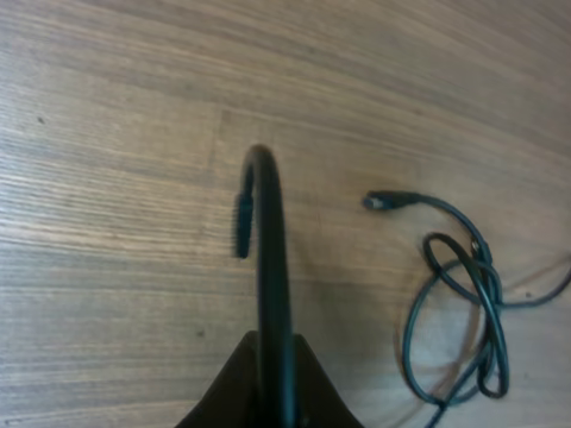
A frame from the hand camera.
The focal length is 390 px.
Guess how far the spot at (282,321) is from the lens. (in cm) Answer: 7.7 cm
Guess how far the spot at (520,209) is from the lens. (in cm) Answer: 36.6 cm
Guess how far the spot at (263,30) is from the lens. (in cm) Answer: 26.1 cm
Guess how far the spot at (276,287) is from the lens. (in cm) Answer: 8.1 cm
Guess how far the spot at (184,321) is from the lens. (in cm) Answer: 23.4 cm
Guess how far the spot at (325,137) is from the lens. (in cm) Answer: 27.9 cm
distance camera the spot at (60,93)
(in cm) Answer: 20.9 cm
